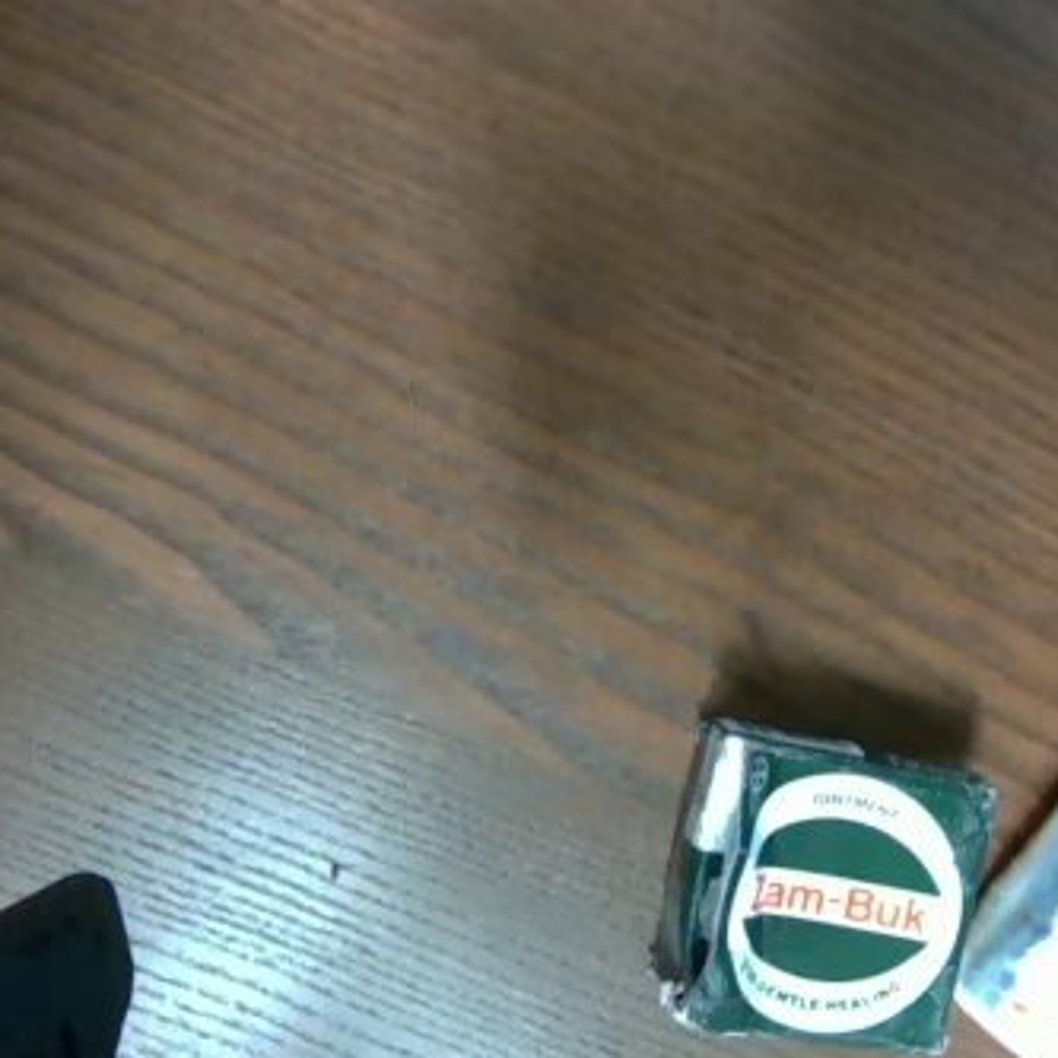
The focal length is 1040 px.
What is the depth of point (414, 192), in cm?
23.1
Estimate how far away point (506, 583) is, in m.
0.237
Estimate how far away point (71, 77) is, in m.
0.224
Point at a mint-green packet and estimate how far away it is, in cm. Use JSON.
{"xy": [834, 840], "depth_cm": 21.7}
